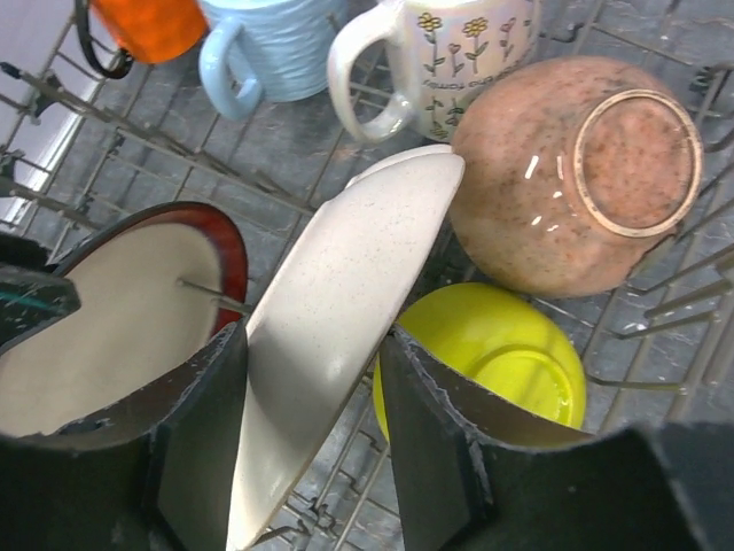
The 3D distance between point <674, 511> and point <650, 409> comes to 33.9 centimeters.
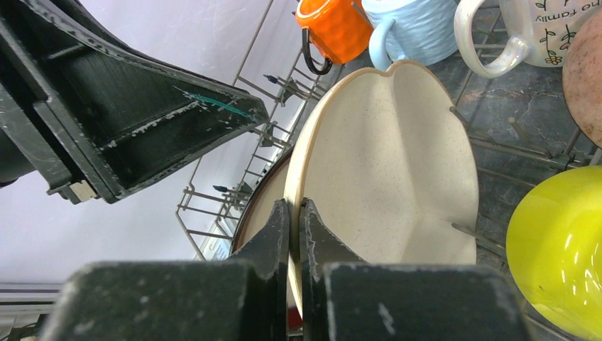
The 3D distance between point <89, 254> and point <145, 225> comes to 10.9 centimeters.
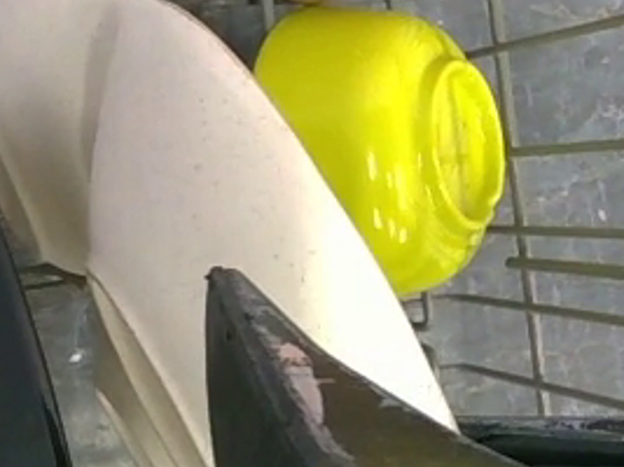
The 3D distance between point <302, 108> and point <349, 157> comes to 2.2 centimeters.
